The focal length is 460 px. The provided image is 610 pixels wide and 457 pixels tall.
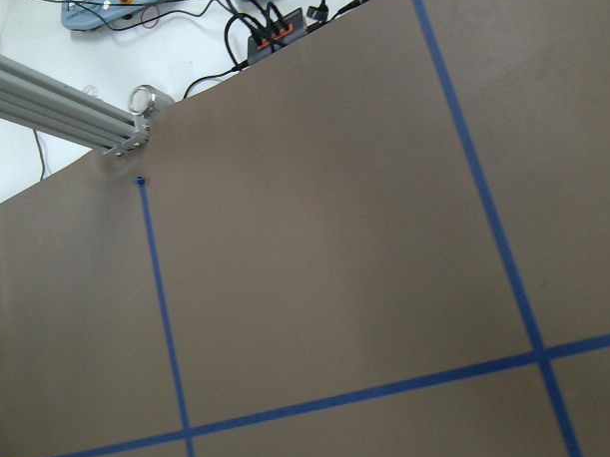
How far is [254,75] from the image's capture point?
564 mm

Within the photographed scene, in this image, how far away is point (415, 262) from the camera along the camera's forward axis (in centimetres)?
45.7

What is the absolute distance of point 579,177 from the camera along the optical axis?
40.6cm

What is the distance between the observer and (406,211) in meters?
0.47

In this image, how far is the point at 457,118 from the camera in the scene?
0.46 meters

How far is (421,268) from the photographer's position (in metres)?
0.45

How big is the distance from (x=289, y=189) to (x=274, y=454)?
0.29 metres

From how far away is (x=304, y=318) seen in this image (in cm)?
49.9

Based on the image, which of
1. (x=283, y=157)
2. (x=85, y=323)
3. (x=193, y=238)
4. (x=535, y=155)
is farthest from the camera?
(x=85, y=323)

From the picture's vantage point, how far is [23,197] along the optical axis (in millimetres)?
720

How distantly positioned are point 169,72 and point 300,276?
46.0 centimetres

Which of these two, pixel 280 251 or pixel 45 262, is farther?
pixel 45 262

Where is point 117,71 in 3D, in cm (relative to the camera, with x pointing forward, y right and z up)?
(81.9, -33.3, 28.0)

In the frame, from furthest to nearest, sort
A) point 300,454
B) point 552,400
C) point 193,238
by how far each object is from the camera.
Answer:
point 193,238 > point 300,454 > point 552,400

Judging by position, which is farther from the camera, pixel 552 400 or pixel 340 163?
pixel 340 163

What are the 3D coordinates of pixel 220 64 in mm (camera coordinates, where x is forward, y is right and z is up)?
(719, -132, 256)

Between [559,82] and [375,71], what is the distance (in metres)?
0.18

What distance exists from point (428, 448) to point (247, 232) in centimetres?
29.3

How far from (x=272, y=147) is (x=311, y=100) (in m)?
0.07

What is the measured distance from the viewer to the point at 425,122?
0.47 meters

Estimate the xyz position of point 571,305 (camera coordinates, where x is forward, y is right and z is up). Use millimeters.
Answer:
(397, 229, -67)

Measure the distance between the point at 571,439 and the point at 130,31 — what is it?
0.86m

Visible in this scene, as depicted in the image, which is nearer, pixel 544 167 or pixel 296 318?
pixel 544 167
